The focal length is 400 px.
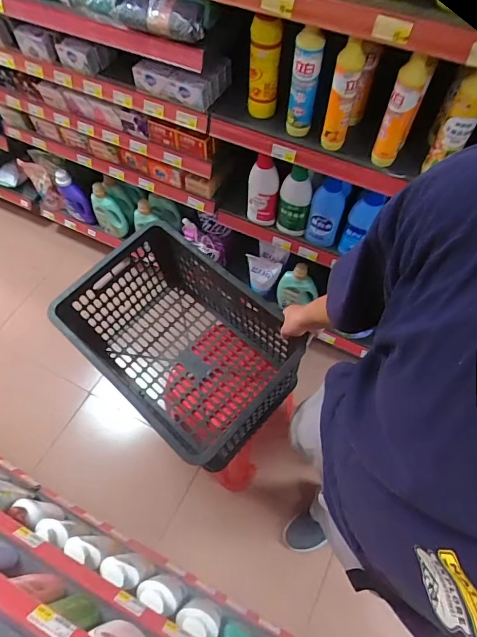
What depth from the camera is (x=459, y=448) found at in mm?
254

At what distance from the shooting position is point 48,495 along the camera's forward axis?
1253mm

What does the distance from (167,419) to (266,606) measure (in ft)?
3.352

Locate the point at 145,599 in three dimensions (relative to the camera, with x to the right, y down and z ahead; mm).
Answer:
(-210, 638, 909)

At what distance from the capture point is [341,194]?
102.6 cm

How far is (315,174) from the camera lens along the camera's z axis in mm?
1024

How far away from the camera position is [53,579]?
798 millimetres

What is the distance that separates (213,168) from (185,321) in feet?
1.521

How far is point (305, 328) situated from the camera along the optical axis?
30.34 inches

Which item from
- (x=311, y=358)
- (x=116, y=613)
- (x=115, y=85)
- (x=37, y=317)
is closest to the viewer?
(x=116, y=613)

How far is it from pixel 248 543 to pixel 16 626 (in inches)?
48.58

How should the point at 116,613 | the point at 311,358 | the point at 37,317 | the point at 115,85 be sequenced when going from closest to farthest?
the point at 116,613 < the point at 115,85 < the point at 311,358 < the point at 37,317

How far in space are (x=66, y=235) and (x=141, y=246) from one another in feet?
3.851

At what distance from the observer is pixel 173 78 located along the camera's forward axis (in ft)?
3.127

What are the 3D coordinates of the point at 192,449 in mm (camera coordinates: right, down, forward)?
(-117, 328, 1006)

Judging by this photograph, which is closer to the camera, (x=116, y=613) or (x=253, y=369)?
(x=116, y=613)

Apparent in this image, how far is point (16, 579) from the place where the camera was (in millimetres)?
731

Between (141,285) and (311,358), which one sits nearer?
(141,285)

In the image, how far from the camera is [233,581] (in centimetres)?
155.6

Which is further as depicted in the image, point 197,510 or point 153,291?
point 197,510

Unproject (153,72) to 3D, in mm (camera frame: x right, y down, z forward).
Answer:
(-207, -597, 972)

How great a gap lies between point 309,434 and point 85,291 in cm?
61.4

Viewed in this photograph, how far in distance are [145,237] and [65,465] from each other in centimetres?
99.1
